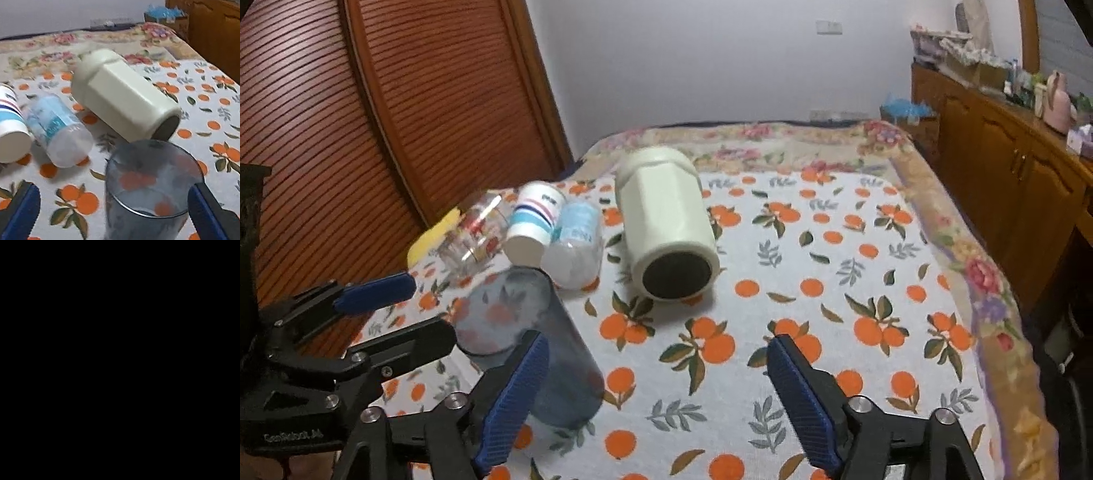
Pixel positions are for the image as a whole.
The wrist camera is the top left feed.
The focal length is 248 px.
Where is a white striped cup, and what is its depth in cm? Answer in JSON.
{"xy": [0, 122], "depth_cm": 25.9}
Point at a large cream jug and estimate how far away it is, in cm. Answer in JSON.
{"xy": [127, 100], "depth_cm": 28.3}
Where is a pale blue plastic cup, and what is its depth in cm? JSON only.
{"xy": [58, 132], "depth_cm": 25.6}
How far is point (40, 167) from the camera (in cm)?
28.2
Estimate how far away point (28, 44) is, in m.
1.277
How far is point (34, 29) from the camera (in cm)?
205.6
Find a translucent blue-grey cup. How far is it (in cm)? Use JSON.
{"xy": [149, 200], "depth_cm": 14.6}
